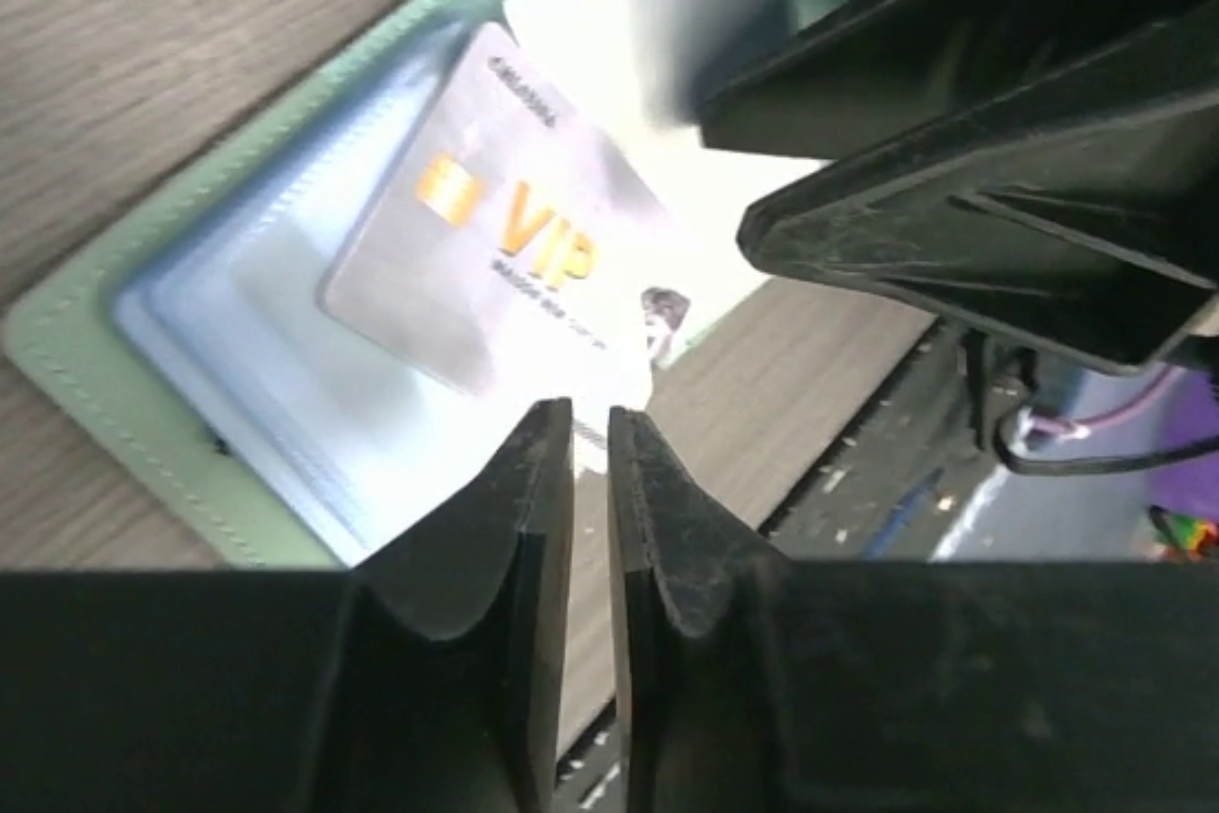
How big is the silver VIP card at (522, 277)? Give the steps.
Physical span ~ 5.4 cm
Edges: (457, 387), (606, 138)
Span in the image = sqrt((606 - 457)**2 + (387 - 138)**2) = 290 px
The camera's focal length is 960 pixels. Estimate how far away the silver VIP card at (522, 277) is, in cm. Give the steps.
Distance = focal length * physical span / span in the image = 960 * 5.4 / 290 = 17.9 cm
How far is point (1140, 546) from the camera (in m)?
0.761
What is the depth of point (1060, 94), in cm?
14.9
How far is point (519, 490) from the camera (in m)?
0.103
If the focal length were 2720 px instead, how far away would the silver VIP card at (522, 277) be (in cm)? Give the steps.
Distance = focal length * physical span / span in the image = 2720 * 5.4 / 290 = 50.6 cm
